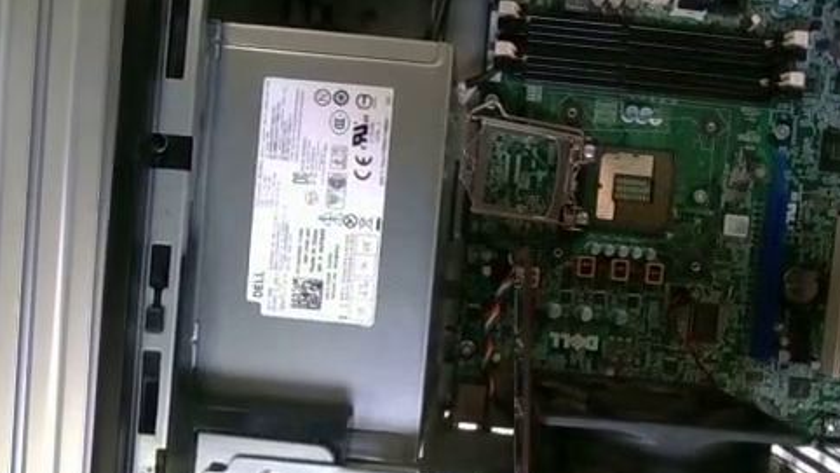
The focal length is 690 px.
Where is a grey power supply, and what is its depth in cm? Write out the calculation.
Pixel: (318, 243)
Edges: (301, 400), (338, 35)
Apparent size = √((338 − 301)² + (400 − 35)²) = 367 px
Actual size ≈ 12.0 cm
Distance = focal length × actual size ÷ apparent size = 690 × 12.0 ÷ 367 = 22.6 cm
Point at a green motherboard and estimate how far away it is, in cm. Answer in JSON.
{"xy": [699, 243], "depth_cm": 37.1}
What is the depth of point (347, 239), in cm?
22.6
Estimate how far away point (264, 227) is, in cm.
22.5
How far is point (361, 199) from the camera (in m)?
0.23
